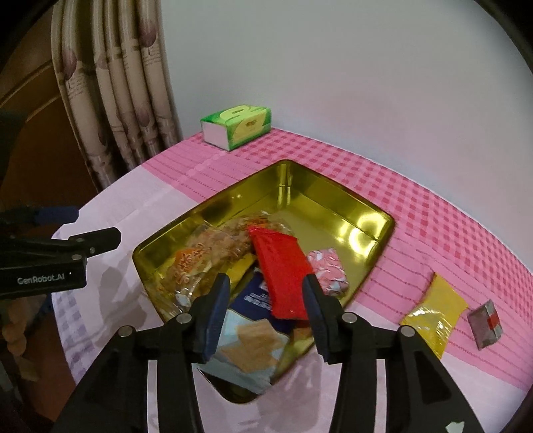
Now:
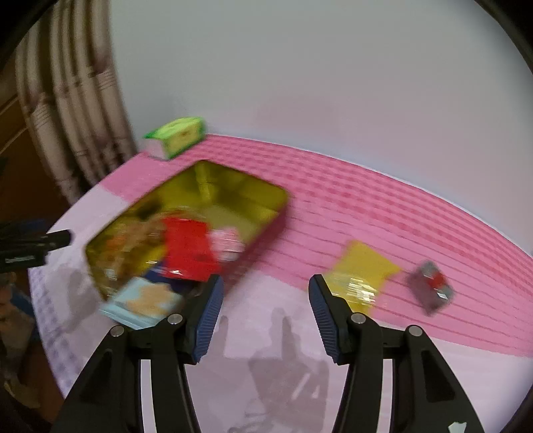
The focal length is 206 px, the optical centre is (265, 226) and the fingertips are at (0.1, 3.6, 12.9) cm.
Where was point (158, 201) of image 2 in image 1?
[226, 201]
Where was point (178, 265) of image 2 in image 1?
[281, 297]
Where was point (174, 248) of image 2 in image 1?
[270, 272]
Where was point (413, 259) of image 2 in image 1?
[477, 298]
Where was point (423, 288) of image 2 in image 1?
[480, 326]
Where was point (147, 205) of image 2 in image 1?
[214, 204]
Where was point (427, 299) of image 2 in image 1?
[481, 335]
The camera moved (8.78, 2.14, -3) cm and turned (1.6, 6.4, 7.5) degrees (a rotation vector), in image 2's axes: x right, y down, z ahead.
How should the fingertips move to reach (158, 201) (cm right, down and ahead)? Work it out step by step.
In image 1: (226, 201)
Lens distortion: too large to triangulate
Depth by eye ~ 27.5 cm
Right of the camera ~ -16.0 cm
Down from the camera ~ -3.7 cm
Offset = (right, down, depth) - fingertips = (-16.0, -3.7, 27.5) - (0.1, 3.6, 12.9) = (-16.1, -7.3, 14.6) cm
Between the fingers? no
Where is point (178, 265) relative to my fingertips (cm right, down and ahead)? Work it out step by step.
In image 1: (281, 297)
Lens distortion: too large to triangulate
Depth by eye ~ 18.1 cm
Right of the camera ~ -8.2 cm
Down from the camera ~ 3.7 cm
Offset = (right, down, depth) - fingertips = (-8.2, 3.7, 18.1) - (0.1, 3.6, 12.9) = (-8.3, 0.1, 5.2) cm
Between the fingers? no
